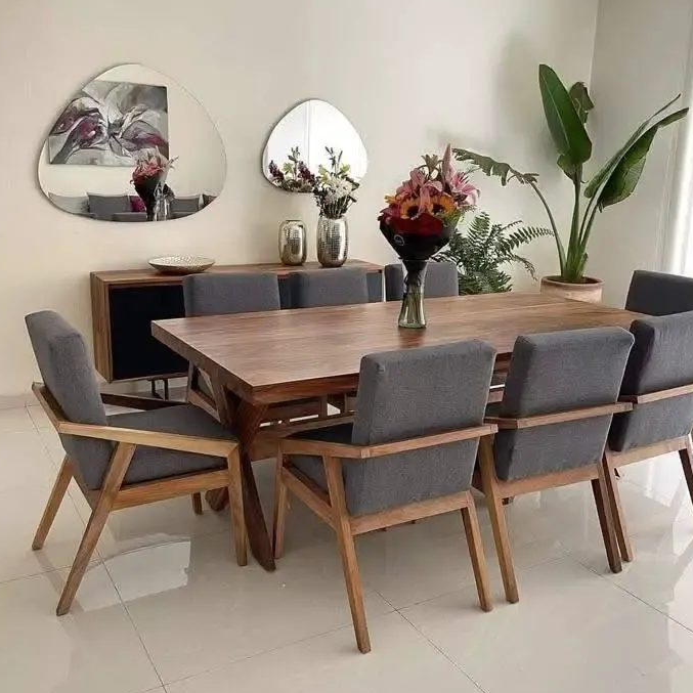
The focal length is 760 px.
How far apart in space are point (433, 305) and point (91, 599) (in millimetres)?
1989

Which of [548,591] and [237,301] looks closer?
[548,591]

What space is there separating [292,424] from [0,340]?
2.05 meters

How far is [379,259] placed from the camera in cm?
536

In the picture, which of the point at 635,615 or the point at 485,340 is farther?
the point at 485,340

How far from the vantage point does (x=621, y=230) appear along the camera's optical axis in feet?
19.1

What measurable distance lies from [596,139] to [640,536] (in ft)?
12.8

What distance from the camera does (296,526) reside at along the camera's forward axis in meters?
3.02

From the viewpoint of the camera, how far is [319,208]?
495 cm

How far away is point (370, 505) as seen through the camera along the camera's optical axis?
2292 mm

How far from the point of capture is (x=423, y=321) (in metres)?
3.13

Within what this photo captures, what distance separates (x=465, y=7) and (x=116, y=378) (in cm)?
345

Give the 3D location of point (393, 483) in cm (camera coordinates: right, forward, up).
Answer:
(14, 230, -42)

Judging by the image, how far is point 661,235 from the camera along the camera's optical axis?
18.0ft

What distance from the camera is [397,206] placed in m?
2.85

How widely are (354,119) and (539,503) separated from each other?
114 inches

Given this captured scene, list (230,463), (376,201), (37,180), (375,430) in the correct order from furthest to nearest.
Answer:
(376,201), (37,180), (230,463), (375,430)

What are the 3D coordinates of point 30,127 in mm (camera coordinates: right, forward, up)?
(-1709, 4080, 1184)

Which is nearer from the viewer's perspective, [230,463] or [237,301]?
[230,463]

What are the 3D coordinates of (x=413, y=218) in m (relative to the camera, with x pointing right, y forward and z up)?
(0.25, 2.82, 0.48)

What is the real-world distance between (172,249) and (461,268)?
6.69 ft

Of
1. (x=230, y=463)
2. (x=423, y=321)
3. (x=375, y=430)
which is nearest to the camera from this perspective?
(x=375, y=430)

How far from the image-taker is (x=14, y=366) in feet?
14.1
